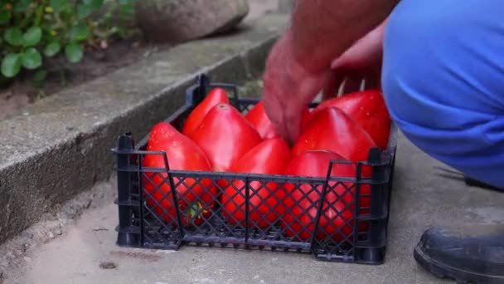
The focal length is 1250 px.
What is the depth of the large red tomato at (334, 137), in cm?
152.8
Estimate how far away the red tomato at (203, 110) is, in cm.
164.9
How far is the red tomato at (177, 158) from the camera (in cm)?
149.9
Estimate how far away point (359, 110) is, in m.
1.608
